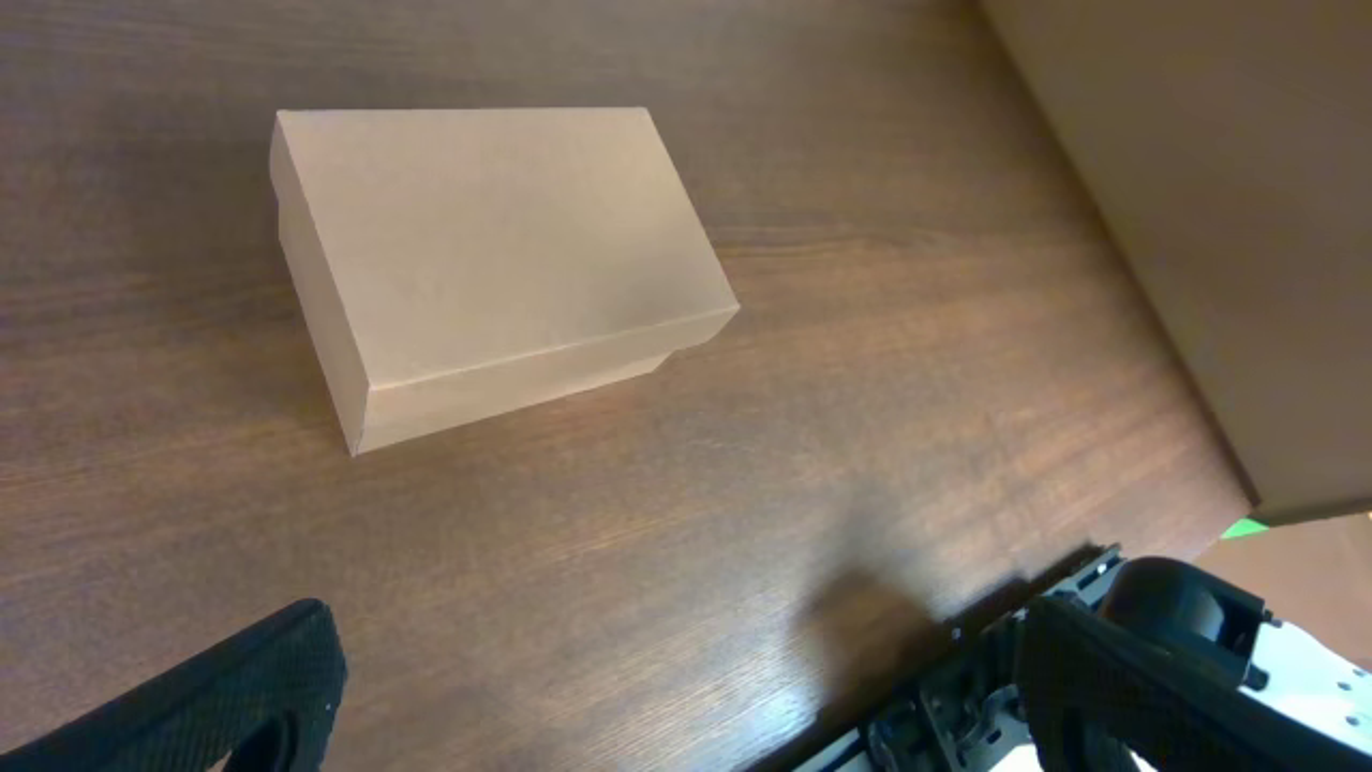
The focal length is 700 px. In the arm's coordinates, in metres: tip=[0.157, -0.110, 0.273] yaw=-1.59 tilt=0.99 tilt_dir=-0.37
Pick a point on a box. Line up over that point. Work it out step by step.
Box: pixel (506, 271)
Spot straight below the gripper: (395, 690)
Error right in the image ≈ 0.004 m
Error up in the image ≈ 0.175 m
Image right, in the arm's axes = (cos(yaw), sin(yaw)) = (cos(-1.59), sin(-1.59)) = (-0.019, -1.000)
Image up, in the arm's axes = (-sin(yaw), cos(yaw)) = (1.000, -0.019)
Move = error right · image right + error up · image up = 0.004 · (-0.019, -1.000) + 0.175 · (1.000, -0.019) = (0.175, -0.007) m
Target = tip + move = (0.157, -0.110) + (0.175, -0.007) = (0.332, -0.117) m
Length of the move = √(0.175² + (-0.007)²) = 0.175 m
Lined up before moving (within 0.02 m)? 0.175 ≥ 0.02, so no
